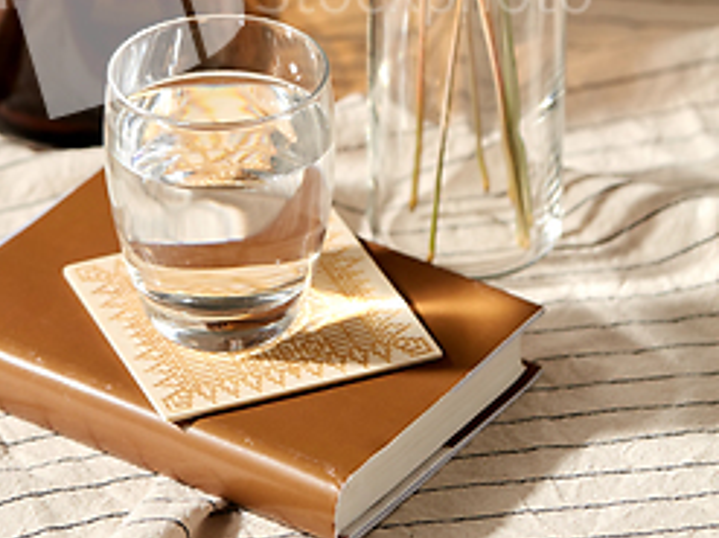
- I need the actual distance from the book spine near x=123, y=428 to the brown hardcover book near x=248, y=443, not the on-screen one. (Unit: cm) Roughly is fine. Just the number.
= 5
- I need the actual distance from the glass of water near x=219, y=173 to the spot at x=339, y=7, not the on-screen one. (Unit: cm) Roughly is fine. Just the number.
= 27
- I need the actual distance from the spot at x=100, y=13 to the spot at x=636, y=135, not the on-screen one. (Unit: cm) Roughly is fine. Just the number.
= 21
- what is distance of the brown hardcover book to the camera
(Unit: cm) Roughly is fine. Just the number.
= 74
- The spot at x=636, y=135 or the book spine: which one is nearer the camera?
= book spine
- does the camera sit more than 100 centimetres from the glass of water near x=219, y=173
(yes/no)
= No.
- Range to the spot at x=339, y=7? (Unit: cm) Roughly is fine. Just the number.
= 102
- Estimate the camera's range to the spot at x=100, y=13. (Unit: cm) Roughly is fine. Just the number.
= 89
